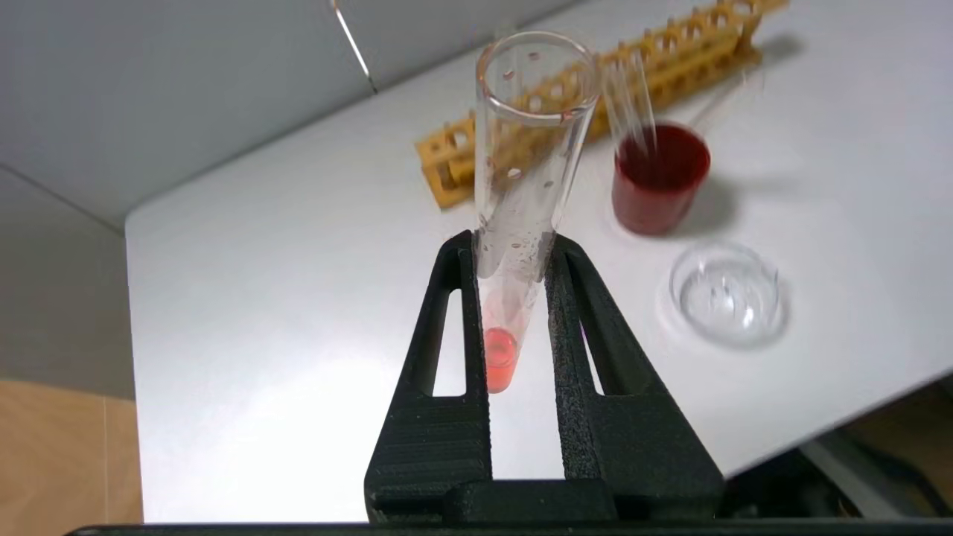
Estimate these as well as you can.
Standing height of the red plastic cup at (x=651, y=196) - 9 cm
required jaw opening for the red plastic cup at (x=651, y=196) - 8 cm
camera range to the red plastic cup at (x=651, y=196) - 42 cm
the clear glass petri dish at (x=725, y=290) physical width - 10 cm
